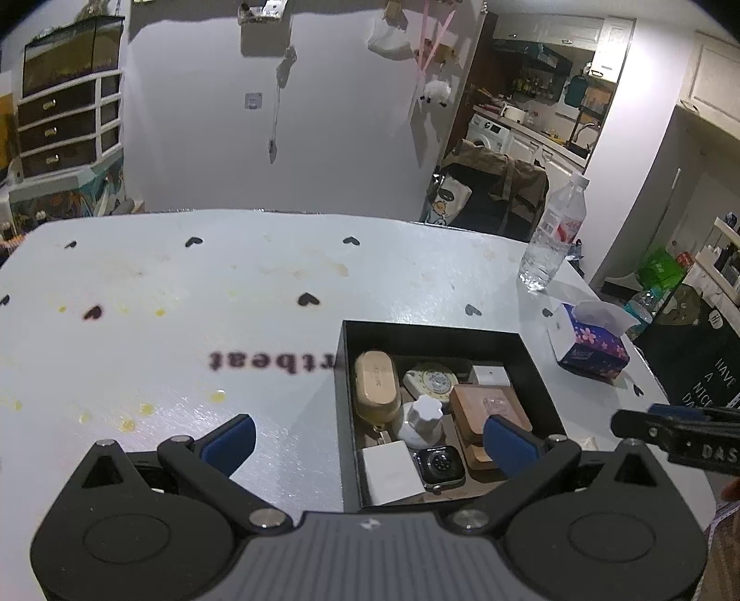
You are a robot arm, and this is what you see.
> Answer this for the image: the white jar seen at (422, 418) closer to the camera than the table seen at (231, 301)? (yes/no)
yes
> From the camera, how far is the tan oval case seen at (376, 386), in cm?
31.1 cm
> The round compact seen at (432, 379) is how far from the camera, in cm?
35.8 cm
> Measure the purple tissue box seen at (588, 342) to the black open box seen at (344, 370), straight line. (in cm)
34.9 cm
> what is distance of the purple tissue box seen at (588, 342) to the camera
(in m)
0.413 m
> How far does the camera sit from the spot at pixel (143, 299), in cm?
37.7 cm
